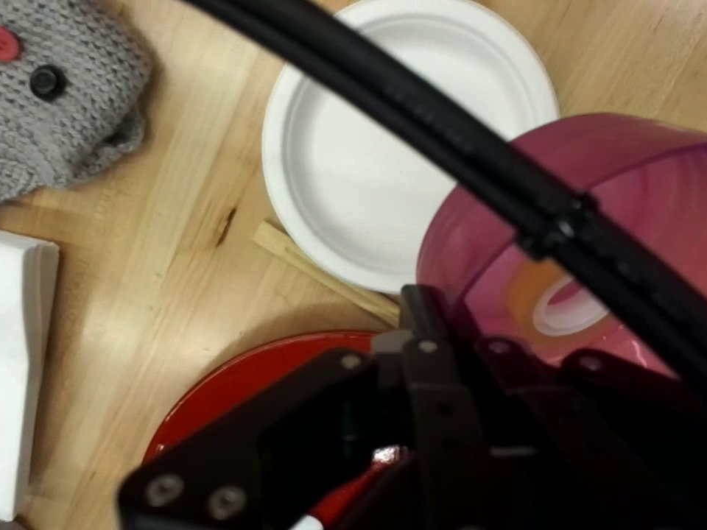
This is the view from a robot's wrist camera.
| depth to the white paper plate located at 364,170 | 30.2 centimetres |
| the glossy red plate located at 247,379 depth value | 30.4 centimetres |
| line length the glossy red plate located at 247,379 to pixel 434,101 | 25.1 centimetres |
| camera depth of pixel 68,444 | 34.3 centimetres |
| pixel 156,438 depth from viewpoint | 31.0 centimetres |
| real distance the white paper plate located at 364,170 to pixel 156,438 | 19.5 centimetres |
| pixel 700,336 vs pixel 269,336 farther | Pixel 269,336 |
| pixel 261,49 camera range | 30.5 centimetres |
